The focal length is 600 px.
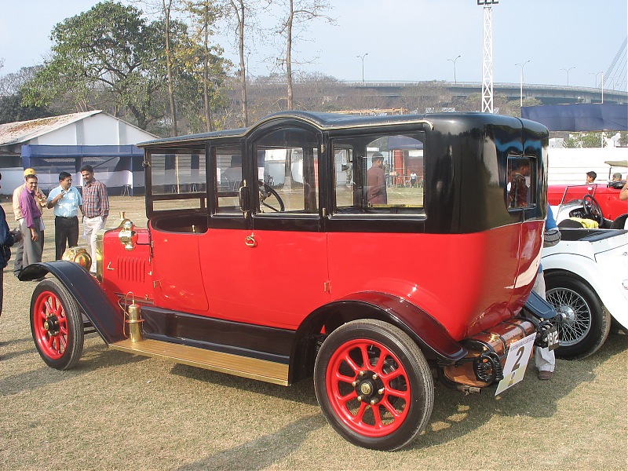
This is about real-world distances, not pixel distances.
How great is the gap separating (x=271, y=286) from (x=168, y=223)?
139 centimetres

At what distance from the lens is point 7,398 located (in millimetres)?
4461

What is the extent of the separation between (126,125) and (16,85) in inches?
1298

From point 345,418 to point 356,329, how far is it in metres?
0.58

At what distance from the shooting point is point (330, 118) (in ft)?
12.8

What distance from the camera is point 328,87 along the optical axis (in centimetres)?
3950

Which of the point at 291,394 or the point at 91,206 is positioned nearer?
the point at 291,394

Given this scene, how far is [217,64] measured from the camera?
64.2 ft

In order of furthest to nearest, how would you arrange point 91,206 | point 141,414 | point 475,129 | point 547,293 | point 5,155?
point 5,155, point 91,206, point 547,293, point 141,414, point 475,129

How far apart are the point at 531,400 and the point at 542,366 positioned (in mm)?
482

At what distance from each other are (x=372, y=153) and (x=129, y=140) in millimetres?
32974

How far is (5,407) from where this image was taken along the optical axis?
427 centimetres

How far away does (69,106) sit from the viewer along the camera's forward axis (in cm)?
4519

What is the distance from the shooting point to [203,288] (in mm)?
4535

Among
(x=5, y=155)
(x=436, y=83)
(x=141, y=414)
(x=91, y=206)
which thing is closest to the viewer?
(x=141, y=414)

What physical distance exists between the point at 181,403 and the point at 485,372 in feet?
7.00

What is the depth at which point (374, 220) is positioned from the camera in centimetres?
357

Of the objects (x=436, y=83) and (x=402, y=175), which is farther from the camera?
(x=436, y=83)

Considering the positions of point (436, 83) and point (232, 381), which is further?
point (436, 83)

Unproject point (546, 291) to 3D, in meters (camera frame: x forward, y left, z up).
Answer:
(5.28, -2.03, -0.49)

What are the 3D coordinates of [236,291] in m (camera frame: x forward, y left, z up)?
(4.32, 0.55, -0.40)

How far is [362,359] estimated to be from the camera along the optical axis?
146 inches

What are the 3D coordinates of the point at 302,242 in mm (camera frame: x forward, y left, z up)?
(3891, 73, -48)
